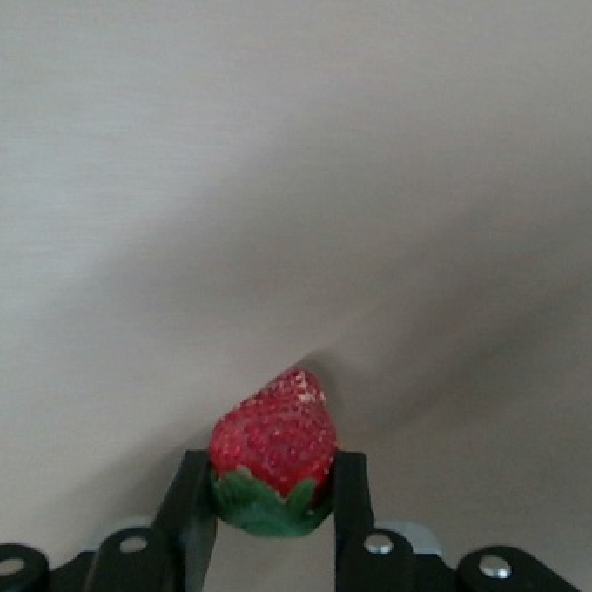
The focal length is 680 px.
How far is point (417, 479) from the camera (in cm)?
18.6
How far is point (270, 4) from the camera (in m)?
0.177
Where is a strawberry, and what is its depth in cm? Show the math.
Location: (270, 451)
Opposite edges: (273, 380), (273, 535)
Size in the image = 535 − 380 = 155 px
Real size ≈ 3.5 cm
Distance = focal length × real size / size in the image = 680 × 3.5 / 155 = 15.4 cm
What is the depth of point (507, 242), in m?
0.186
